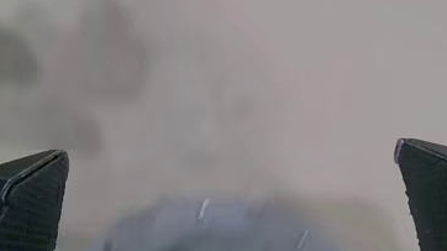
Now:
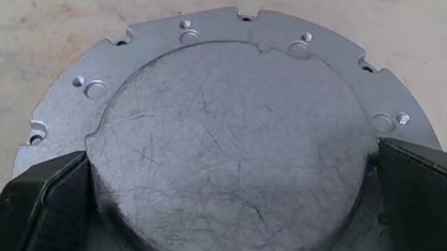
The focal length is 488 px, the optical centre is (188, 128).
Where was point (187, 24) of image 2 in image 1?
out of view
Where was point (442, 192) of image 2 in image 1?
on the gripper
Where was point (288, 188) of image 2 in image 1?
out of view
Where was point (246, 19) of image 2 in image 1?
out of view
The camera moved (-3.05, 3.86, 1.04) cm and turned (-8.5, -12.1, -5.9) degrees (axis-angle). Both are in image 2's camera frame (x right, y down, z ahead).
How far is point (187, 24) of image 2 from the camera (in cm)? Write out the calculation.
In image 1: out of view, so can't triangulate
Depth ≈ 12.1 cm
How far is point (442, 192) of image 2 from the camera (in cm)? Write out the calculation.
In image 1: it moves with the camera, so can't triangulate
Depth ≈ 7.4 cm
